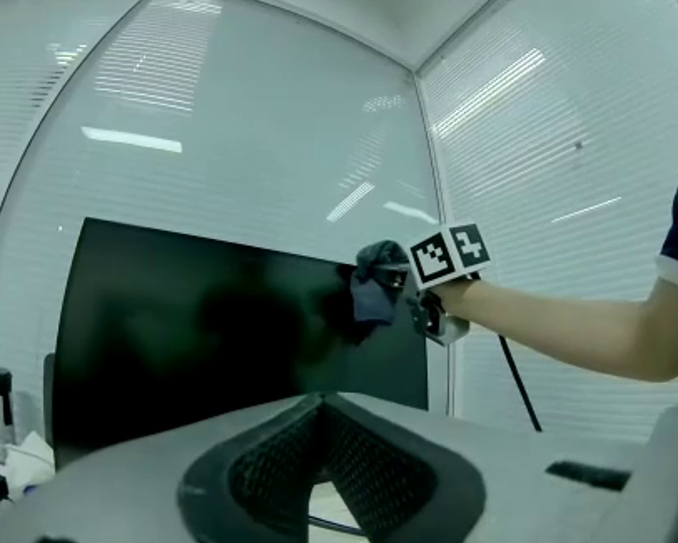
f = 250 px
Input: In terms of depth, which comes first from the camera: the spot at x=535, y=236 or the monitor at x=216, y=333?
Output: The monitor at x=216, y=333
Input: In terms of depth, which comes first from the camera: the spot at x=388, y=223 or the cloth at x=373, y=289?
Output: The cloth at x=373, y=289
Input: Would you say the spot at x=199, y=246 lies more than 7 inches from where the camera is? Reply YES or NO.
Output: YES
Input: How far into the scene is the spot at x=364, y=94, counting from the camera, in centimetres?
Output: Roughly 88.5 centimetres
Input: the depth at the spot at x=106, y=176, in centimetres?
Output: Roughly 41.3 centimetres
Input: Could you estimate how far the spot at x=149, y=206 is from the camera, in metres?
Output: Roughly 0.456 metres
